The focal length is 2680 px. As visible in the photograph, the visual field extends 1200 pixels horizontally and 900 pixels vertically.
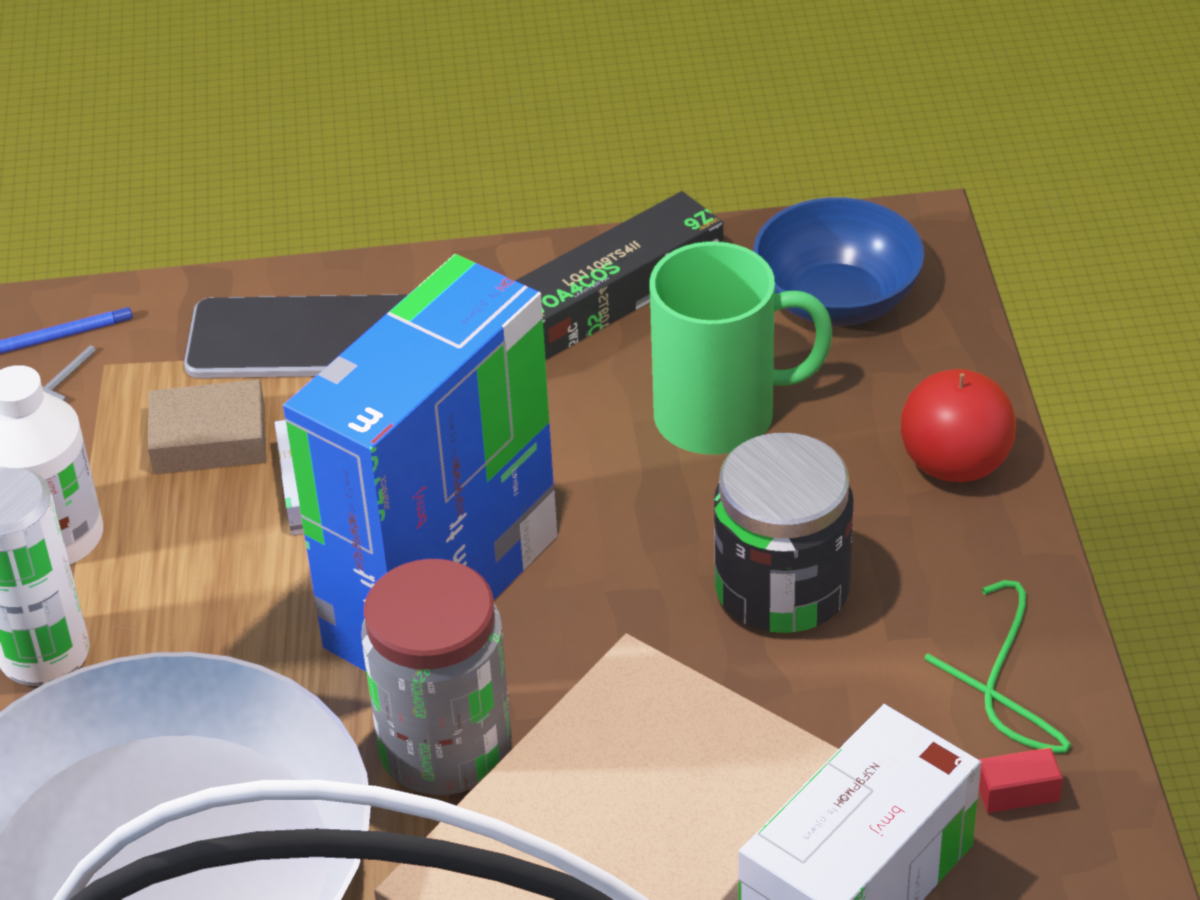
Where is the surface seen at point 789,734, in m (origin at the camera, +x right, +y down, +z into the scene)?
(0.104, 0.157, 1.475)

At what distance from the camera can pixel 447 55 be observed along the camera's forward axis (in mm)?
3279

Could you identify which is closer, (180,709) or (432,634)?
(432,634)

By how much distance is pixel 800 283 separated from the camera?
1.78m

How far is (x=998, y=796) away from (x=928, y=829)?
87 millimetres

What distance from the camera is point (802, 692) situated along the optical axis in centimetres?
153.0

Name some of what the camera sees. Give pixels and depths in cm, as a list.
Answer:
- jar (783, 532): 150.0 cm

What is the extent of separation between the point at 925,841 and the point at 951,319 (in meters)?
0.47

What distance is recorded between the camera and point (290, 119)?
3199mm

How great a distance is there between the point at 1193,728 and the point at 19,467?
51.61 inches

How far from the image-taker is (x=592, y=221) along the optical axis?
3.04 meters

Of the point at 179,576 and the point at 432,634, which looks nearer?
the point at 432,634

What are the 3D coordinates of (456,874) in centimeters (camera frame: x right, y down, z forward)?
(-7.6, 22.5, 141.5)

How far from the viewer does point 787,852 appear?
1.36 metres

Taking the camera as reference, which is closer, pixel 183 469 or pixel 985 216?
pixel 183 469

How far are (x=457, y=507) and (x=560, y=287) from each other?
0.27 meters

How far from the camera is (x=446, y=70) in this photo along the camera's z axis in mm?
3258

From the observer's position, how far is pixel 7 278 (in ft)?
9.87
